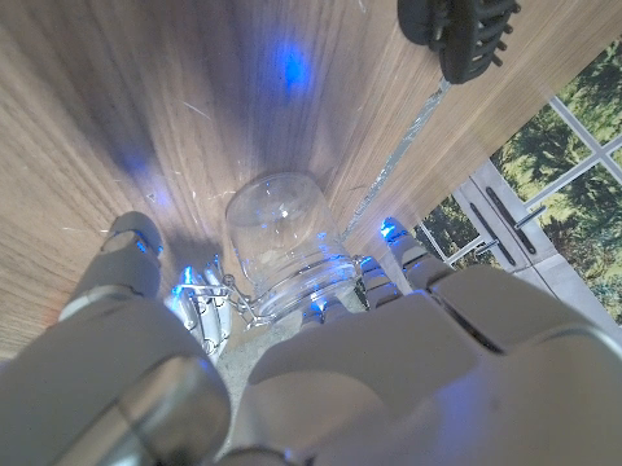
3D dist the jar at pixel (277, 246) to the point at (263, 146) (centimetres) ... 5.7
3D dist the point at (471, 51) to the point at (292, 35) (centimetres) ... 8.4
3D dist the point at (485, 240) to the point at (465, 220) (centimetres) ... 4.9
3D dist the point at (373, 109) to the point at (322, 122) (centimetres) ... 4.1
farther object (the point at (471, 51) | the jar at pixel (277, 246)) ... jar at pixel (277, 246)
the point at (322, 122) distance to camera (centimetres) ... 18.8
